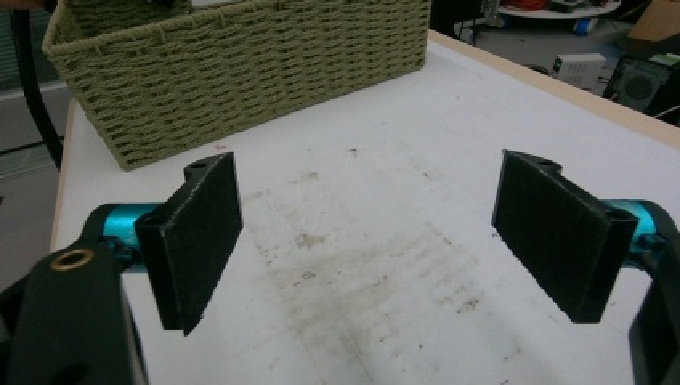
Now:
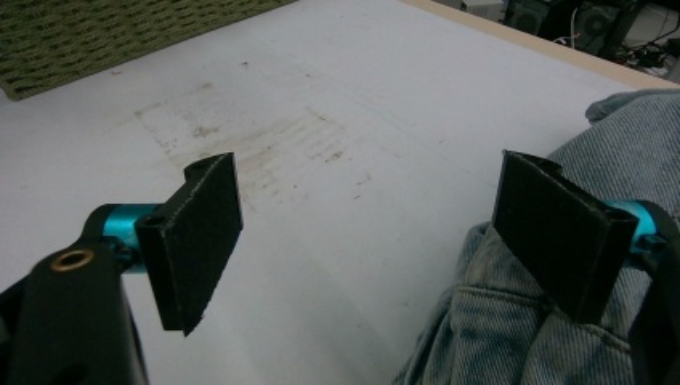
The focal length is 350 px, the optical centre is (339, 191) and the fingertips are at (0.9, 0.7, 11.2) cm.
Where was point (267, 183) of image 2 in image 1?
[384, 335]
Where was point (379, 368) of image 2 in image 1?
out of view
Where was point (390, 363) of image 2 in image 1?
out of view
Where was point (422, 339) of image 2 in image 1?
out of view
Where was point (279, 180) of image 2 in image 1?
[400, 332]
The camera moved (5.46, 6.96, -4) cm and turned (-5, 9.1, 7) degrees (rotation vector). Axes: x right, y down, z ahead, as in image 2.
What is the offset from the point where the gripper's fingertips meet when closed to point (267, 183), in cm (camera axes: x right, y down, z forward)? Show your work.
Match in image 1: (384, 335)
Lens distortion: small
Corrected for the turn = (384, 335) rotated by (5, -9.1, -7) degrees = (342, 296)
Parallax in y = 296 - 183 = 113 px
Pixels from centre = 296 - 191 = 105 px
Depth = (focal length × move down - pixels from centre × move ahead) / parallax = (350 × 6.96 - 105 × (-4)) / 113 = (2436 - (-420)) / 113 = 2856 / 113 = 25.3 cm
Right of the camera = (x - centre x) × depth / focal length = (267 - 339) × 25.3 / 350 = -5.2 cm
Down from the camera = (y - centre y) × depth / focal length = (183 - 191) × 25.3 / 350 = -0.6 cm
From the fingertips = (right, down, depth) - fingertips = (-5.2, -0.6, 25.3) - (0.9, 0.7, 11.2) = (-6.1, -1.3, 14.1) cm
Would closing now pinch that exact spot? no
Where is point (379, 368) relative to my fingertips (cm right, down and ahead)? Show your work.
Match in image 1: out of view, so can't triangulate
Depth by eye ≈ 16.7 cm
Right of the camera = (x - centre x) × depth / focal length = (379 - 339) × 16.7 / 350 = 1.9 cm
Down from the camera = (y - centre y) × depth / focal length = (368 - 191) × 16.7 / 350 = 8.4 cm
From the fingertips = (right, down, depth) - fingertips = (1.9, 8.4, 16.7) - (0.9, 0.7, 11.2) = (1.0, 7.7, 5.5) cm
Would closing now pinch that exact spot? no
